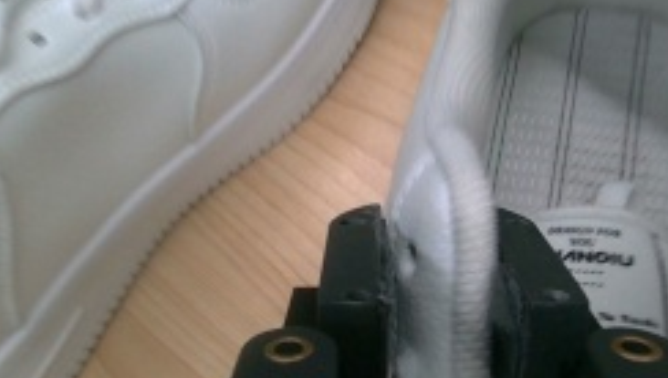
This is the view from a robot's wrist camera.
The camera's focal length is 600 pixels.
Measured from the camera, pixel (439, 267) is 88 mm away.
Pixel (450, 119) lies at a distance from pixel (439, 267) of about 32 mm.
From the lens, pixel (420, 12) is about 248 mm away.
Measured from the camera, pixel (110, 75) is 185 mm away.
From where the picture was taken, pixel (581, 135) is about 163 mm away.
